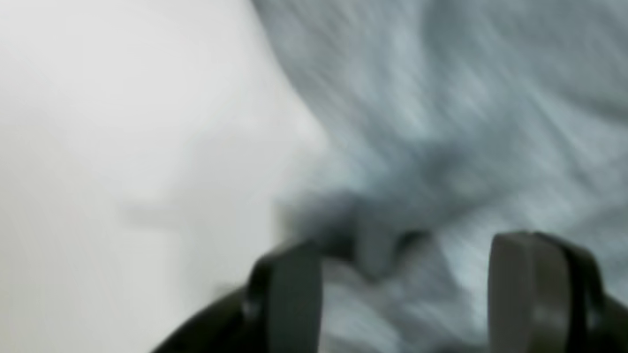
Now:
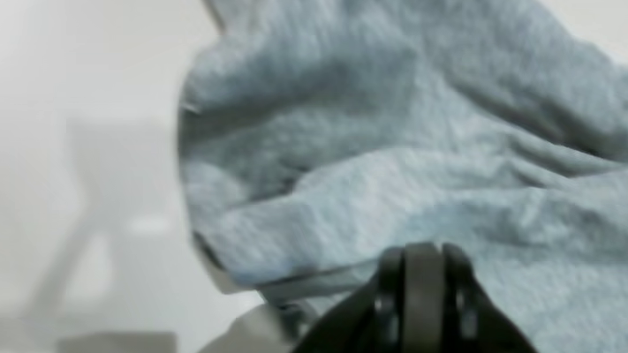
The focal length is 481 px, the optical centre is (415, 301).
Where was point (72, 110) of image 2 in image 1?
[237, 274]
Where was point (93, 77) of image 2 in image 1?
[245, 241]
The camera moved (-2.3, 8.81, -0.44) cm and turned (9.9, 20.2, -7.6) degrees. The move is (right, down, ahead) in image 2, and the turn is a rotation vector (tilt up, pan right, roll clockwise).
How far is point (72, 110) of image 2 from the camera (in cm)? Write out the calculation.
In image 1: (237, 274)
Lens distortion: small
With the camera's turn undone = (237, 274) rotated by (-9.9, -20.2, 7.6) degrees = (5, 319)
Disparity in y = 319 - 110 = 209 px
Pixels from centre = 319 - 301 = 18 px
Depth = (focal length × move down - pixels from centre × move ahead) / disparity = (481 × 8.81 - 18 × (-0.44)) / 209 = (4237.61 - (-7.92)) / 209 = 4245.53 / 209 = 20.3 cm
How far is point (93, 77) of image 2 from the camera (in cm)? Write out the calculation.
In image 1: (245, 241)
Lens distortion: small
With the camera's turn undone = (245, 241) rotated by (-9.9, -20.2, 7.6) degrees = (27, 282)
Disparity in y = 282 - 77 = 205 px
Pixels from centre = 282 - 301 = -19 px
Depth = (focal length × move down - pixels from centre × move ahead) / disparity = (481 × 8.81 - (-19) × (-0.44)) / 205 = (4237.61 - 8.36) / 205 = 4229.25 / 205 = 20.6 cm
